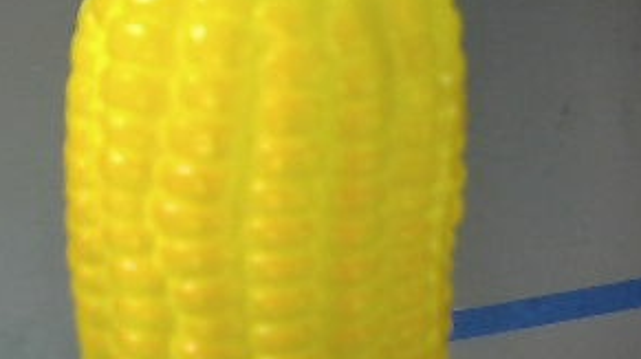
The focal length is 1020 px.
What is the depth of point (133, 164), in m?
0.115
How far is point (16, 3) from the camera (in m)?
0.336
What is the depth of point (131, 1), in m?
0.115
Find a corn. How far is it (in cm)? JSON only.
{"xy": [267, 104], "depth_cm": 10.9}
